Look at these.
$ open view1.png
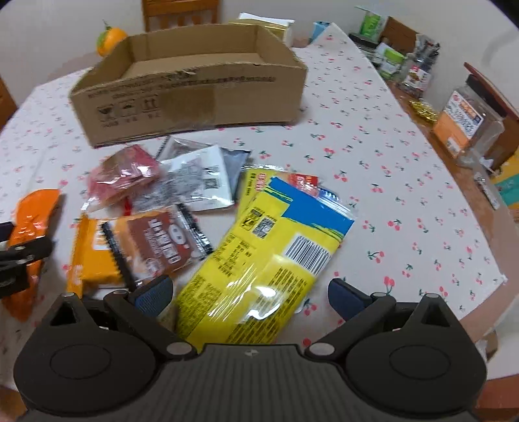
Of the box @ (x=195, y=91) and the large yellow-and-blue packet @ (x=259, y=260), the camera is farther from the box.
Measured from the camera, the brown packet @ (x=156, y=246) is 15.5 cm away.
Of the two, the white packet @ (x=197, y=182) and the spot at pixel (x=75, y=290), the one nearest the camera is the spot at pixel (x=75, y=290).
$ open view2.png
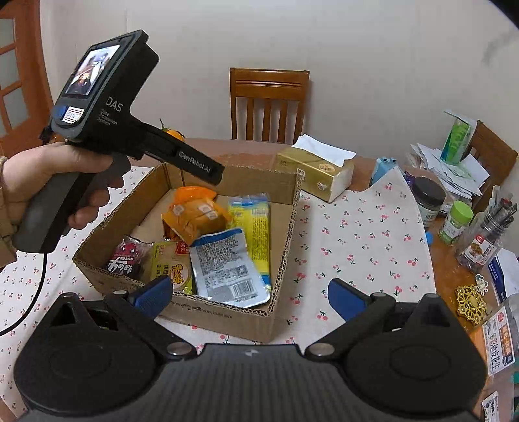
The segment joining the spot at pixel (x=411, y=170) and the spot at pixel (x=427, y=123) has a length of 74.4 cm.
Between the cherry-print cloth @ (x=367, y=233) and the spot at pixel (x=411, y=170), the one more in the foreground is the cherry-print cloth @ (x=367, y=233).
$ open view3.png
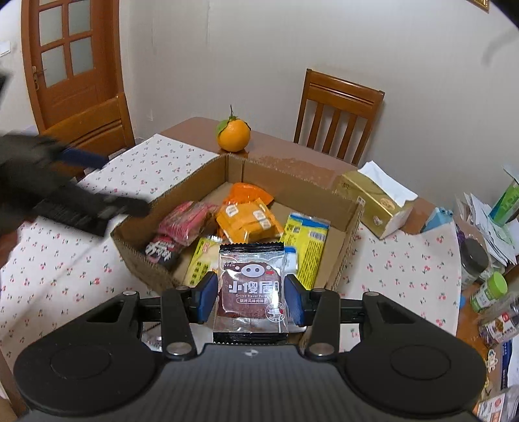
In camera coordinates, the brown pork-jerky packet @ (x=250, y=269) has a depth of 14.7 cm.
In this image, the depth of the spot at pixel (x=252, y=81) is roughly 119.2 cm.
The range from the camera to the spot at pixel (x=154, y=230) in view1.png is 16.0 cm.
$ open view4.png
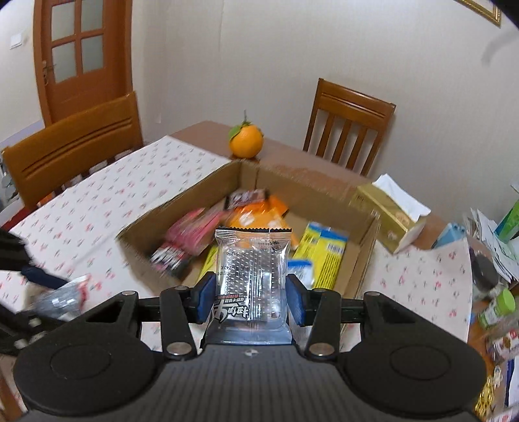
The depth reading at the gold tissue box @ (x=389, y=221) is 36.3 cm.
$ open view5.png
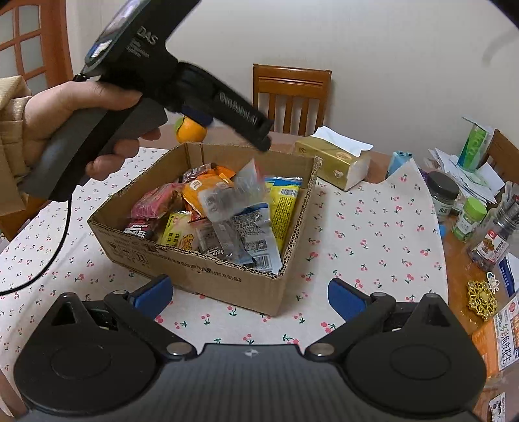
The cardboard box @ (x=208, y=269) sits 22.5 cm from the camera.
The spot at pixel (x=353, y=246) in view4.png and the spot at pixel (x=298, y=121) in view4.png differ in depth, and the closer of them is the spot at pixel (x=353, y=246) in view4.png.
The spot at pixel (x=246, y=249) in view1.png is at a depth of 15.0 cm.
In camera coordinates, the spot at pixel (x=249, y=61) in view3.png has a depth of 111.8 cm.
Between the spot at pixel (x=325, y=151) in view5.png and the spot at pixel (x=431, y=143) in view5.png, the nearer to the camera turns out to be the spot at pixel (x=325, y=151) in view5.png.
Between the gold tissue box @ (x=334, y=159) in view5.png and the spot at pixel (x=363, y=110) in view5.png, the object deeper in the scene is the spot at pixel (x=363, y=110) in view5.png.
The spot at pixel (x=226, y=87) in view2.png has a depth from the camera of 112.9 cm.
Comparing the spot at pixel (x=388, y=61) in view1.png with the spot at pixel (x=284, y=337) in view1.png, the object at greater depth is the spot at pixel (x=388, y=61) in view1.png.
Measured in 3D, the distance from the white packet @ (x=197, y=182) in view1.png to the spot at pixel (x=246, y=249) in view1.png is 7.5 cm.
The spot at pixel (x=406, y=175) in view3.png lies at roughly 106.6 cm from the camera.
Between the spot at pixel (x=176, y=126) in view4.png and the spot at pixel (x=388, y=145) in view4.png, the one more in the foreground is the spot at pixel (x=388, y=145) in view4.png.
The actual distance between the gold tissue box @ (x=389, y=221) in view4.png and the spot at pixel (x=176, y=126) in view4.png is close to 175.5 cm.
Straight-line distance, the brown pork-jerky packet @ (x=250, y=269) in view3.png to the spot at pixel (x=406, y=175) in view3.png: 125.9 cm.
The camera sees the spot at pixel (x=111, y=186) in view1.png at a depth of 15.9 cm.
